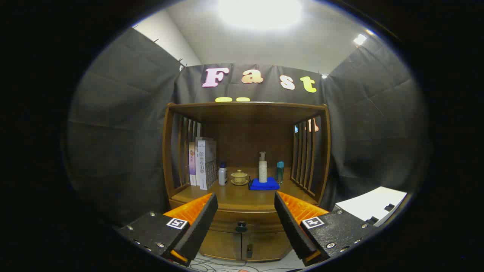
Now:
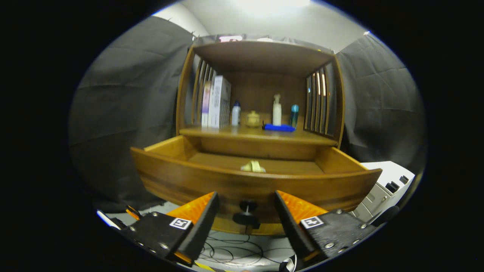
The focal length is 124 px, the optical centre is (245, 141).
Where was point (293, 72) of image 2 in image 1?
[279, 122]
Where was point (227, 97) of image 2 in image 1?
[212, 157]
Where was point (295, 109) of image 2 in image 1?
[280, 165]
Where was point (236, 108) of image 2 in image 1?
[222, 169]
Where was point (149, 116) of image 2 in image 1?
[141, 160]
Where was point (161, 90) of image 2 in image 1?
[149, 133]
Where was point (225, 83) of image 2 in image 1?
[209, 145]
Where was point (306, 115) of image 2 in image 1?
[292, 165]
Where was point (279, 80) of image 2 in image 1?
[265, 130]
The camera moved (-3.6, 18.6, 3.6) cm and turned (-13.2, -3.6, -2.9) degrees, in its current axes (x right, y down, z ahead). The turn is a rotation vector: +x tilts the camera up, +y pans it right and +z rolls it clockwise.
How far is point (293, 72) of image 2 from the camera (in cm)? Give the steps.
Same point in image 1: (279, 122)
Lens distortion: too large to triangulate
Depth by eye ≈ 54.0 cm
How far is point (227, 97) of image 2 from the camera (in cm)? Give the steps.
Same point in image 1: (212, 157)
Lens distortion: too large to triangulate
Depth by eye ≈ 57.8 cm
